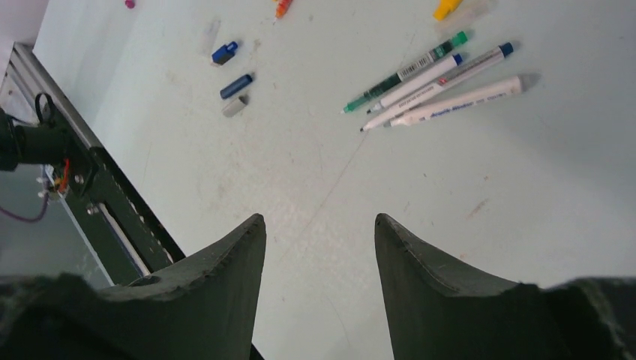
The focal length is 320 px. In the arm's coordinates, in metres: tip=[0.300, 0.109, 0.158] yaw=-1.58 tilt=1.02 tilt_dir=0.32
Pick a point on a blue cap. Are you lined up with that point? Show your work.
Blue cap: pixel (506, 48)
Where the gripper would land, going straight down: (404, 208)
Offset right in the image ~ 0.084 m
Offset up in the image ~ 0.119 m
Image right, in the arm's axes = (cos(yaw), sin(yaw)) = (cos(-1.58), sin(-1.58)) = (-0.009, -1.000)
Image up, in the arm's axes = (-sin(yaw), cos(yaw)) = (1.000, -0.009)
Move = offset right * image right + offset up * image up = 0.084 * (-0.009, -1.000) + 0.119 * (1.000, -0.009) = (0.118, -0.085) m
New position = tip + move = (0.300, 0.109) + (0.118, -0.085) = (0.418, 0.024) m
Length of the move = sqrt(0.118**2 + (-0.085)**2) = 0.145 m
Lined up (within 0.02 m)? 0.145 >= 0.02, so no
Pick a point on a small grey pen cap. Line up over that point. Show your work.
Small grey pen cap: pixel (237, 104)
Where the gripper would land, going straight down: (404, 208)
Offset right in the image ~ -0.181 m
Offset up in the image ~ 0.116 m
Image right, in the arm's axes = (cos(yaw), sin(yaw)) = (cos(-1.58), sin(-1.58)) = (-0.009, -1.000)
Image up, in the arm's axes = (-sin(yaw), cos(yaw)) = (1.000, -0.009)
Move = offset right * image right + offset up * image up = -0.181 * (-0.009, -1.000) + 0.116 * (1.000, -0.009) = (0.118, 0.180) m
New position = tip + move = (0.300, 0.109) + (0.118, 0.180) = (0.418, 0.289) m
Length of the move = sqrt(0.118**2 + 0.180**2) = 0.215 m
Lined up to begin with (within 0.02 m)? 0.215 >= 0.02, so no
